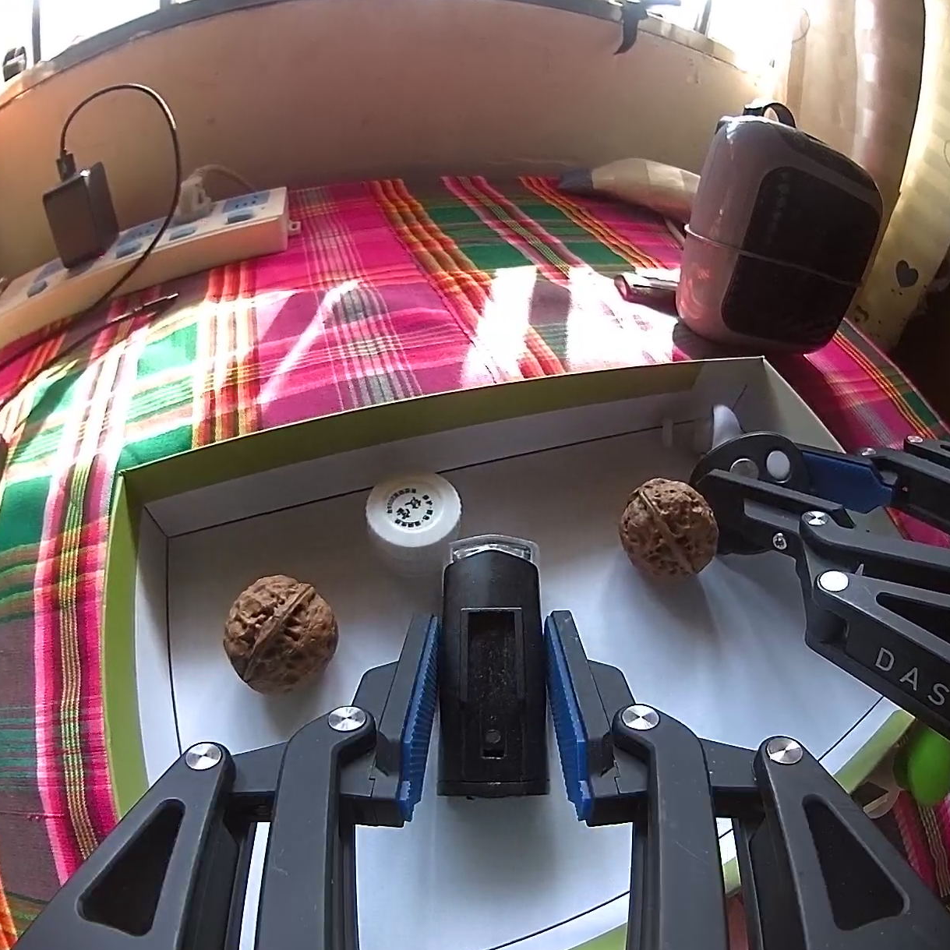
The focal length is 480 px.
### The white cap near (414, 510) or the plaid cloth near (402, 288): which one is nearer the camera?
The white cap.

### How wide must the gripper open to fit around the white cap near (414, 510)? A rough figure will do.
25 millimetres.

